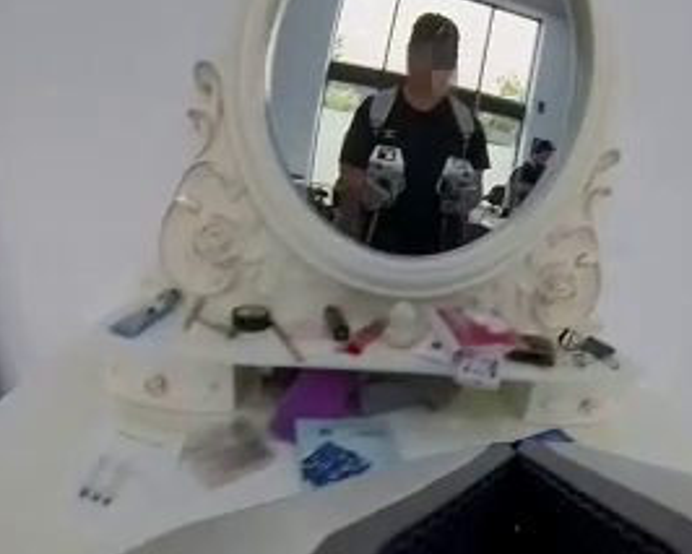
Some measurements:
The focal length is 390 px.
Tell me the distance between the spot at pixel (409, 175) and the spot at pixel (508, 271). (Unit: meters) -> The distance is about 0.201 m.
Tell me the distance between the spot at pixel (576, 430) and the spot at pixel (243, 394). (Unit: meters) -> The distance is about 0.439 m.
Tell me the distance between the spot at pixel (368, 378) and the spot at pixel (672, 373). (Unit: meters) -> The distance is about 0.593 m.
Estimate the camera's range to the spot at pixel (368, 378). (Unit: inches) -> 21.0 in from the camera.
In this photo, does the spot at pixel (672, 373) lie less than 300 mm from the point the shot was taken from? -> No.
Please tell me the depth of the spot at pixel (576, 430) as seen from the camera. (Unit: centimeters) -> It's 45.5 cm away.
